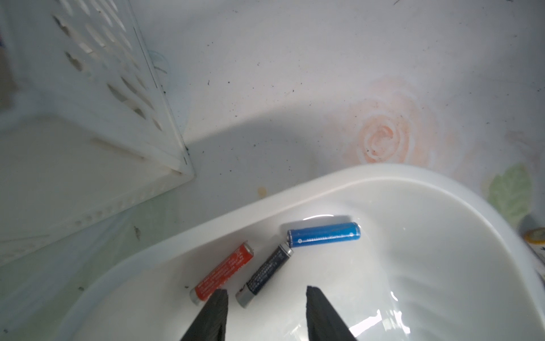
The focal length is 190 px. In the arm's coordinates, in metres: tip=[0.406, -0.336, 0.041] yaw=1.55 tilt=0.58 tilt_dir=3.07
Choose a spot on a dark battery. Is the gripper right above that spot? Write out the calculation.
Dark battery: pixel (282, 252)
Where the gripper would land: (266, 276)
Error right in the picture ~ 0.010 m
Error up in the picture ~ 0.012 m
Picture right, in the arm's axes = (cos(yaw), sin(yaw)) = (cos(1.55), sin(1.55)) = (0.021, 1.000)
Picture up, in the arm's axes = (-sin(yaw), cos(yaw)) = (-1.000, 0.021)
Move = error right * picture right + error up * picture up = 0.010 * (0.021, 1.000) + 0.012 * (-1.000, 0.021) = (-0.012, 0.010) m
Target = tip + move = (0.406, -0.336) + (-0.012, 0.010) = (0.394, -0.326) m
Distance to move = sqrt((-0.012)**2 + 0.010**2) = 0.016 m
Lined up (within 0.02 m)? 0.016 < 0.02, so yes
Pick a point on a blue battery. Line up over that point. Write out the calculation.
Blue battery: pixel (322, 235)
Where the gripper would land: (266, 276)
Error right in the picture ~ 0.033 m
Error up in the picture ~ 0.022 m
Picture right, in the arm's axes = (cos(yaw), sin(yaw)) = (cos(1.55), sin(1.55)) = (0.021, 1.000)
Picture up, in the arm's axes = (-sin(yaw), cos(yaw)) = (-1.000, 0.021)
Move = error right * picture right + error up * picture up = 0.033 * (0.021, 1.000) + 0.022 * (-1.000, 0.021) = (-0.021, 0.033) m
Target = tip + move = (0.406, -0.336) + (-0.021, 0.033) = (0.385, -0.303) m
Distance to move = sqrt((-0.021)**2 + 0.033**2) = 0.039 m
Lined up to begin with (within 0.02 m)? 0.039 >= 0.02, so no
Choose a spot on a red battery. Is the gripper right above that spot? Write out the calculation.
Red battery: pixel (216, 278)
Where the gripper would land: (266, 276)
Error right in the picture ~ -0.029 m
Error up in the picture ~ -0.002 m
Picture right, in the arm's axes = (cos(yaw), sin(yaw)) = (cos(1.55), sin(1.55)) = (0.021, 1.000)
Picture up, in the arm's axes = (-sin(yaw), cos(yaw)) = (-1.000, 0.021)
Move = error right * picture right + error up * picture up = -0.029 * (0.021, 1.000) + (-0.002) * (-1.000, 0.021) = (0.001, -0.029) m
Target = tip + move = (0.406, -0.336) + (0.001, -0.029) = (0.407, -0.365) m
Distance to move = sqrt(0.001**2 + (-0.029)**2) = 0.029 m
Lined up (within 0.02 m)? 0.029 >= 0.02, so no
